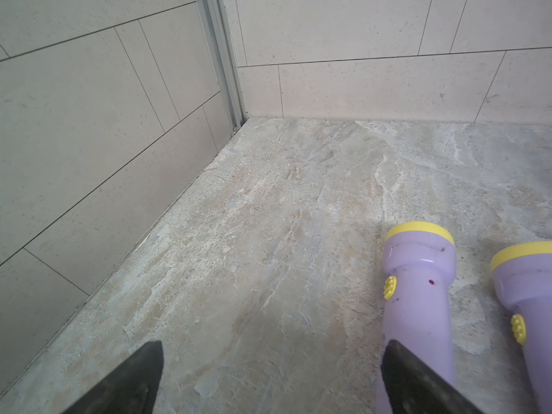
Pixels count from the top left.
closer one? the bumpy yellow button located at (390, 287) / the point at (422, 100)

the bumpy yellow button located at (390, 287)

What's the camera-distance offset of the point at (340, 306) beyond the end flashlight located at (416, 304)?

about 1.7 inches

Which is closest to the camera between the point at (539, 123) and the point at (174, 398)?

the point at (174, 398)

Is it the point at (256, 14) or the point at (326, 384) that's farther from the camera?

the point at (256, 14)

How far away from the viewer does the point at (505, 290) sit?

about 5.8 inches

